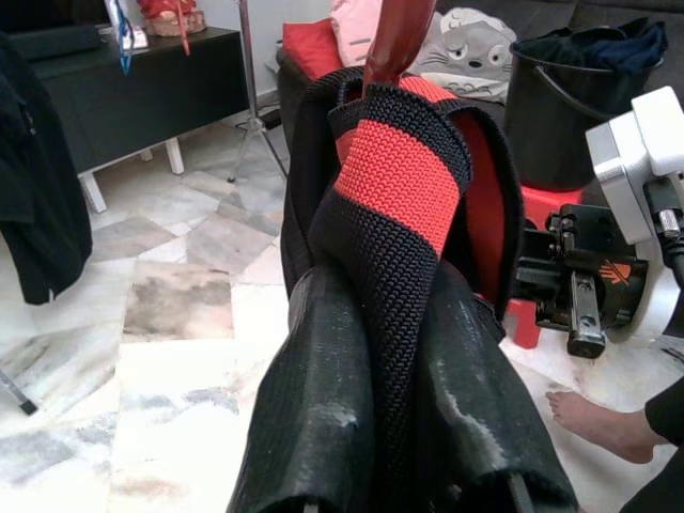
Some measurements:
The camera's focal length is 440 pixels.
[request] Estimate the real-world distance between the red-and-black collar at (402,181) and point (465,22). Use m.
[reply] The red-and-black collar at (402,181) and point (465,22) sit about 1.606 meters from each other.
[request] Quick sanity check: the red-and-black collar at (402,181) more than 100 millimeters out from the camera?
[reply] no
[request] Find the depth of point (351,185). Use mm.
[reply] From the lens, point (351,185) is about 70 millimeters away.
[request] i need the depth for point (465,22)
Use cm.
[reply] From the viewpoint of this photo, point (465,22) is 143.2 centimeters away.
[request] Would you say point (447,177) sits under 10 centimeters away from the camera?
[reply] yes
